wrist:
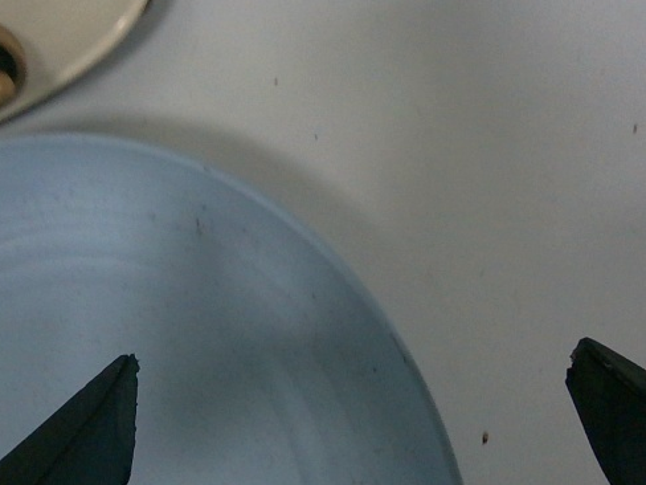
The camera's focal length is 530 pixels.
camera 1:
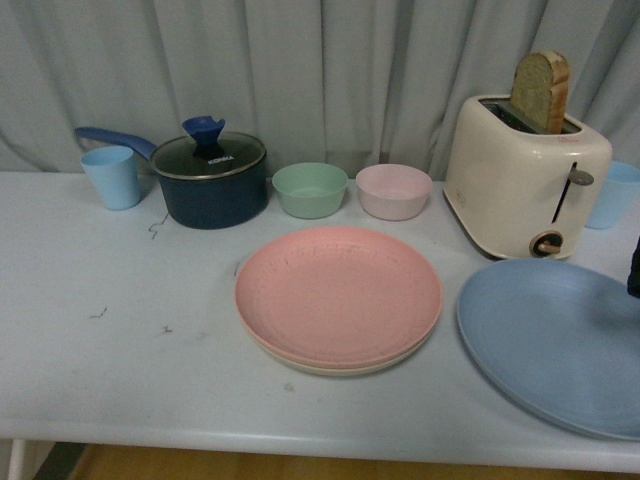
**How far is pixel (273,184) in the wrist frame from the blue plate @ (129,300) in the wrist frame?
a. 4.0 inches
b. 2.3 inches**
b. 2.3 inches

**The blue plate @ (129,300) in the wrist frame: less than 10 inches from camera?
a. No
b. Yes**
b. Yes

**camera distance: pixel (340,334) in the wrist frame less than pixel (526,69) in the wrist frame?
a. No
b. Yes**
b. Yes

